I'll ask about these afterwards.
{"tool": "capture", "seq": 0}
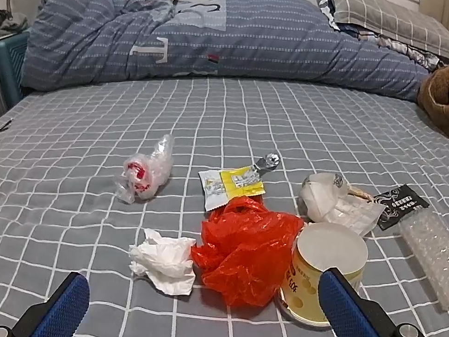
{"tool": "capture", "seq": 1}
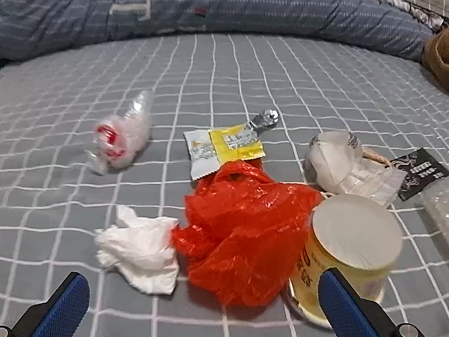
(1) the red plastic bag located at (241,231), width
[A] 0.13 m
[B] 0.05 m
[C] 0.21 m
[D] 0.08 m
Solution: [D]
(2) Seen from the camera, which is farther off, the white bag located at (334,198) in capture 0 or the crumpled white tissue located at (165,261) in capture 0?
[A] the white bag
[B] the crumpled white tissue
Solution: [A]
